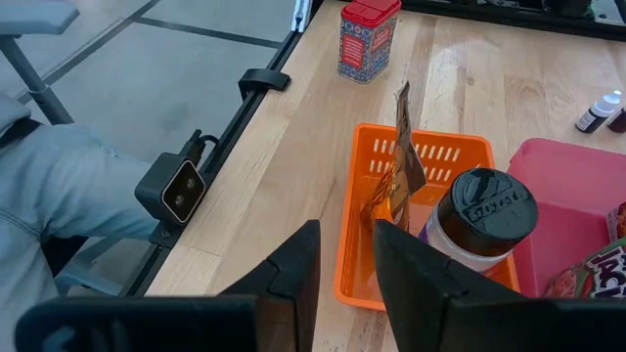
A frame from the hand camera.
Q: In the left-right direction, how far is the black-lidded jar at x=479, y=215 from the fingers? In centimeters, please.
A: Right 6.9 centimeters
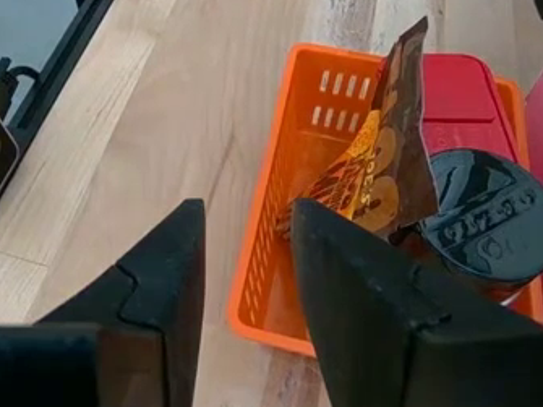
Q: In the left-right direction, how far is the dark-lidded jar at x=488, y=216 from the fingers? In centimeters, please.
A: Right 7.6 centimeters
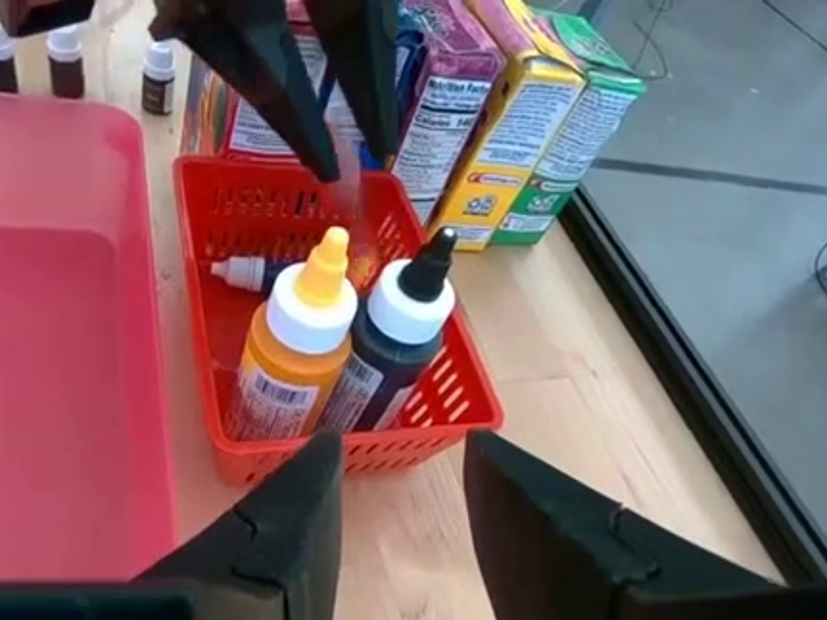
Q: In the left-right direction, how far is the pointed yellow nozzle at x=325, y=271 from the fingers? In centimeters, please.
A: Left 1.6 centimeters
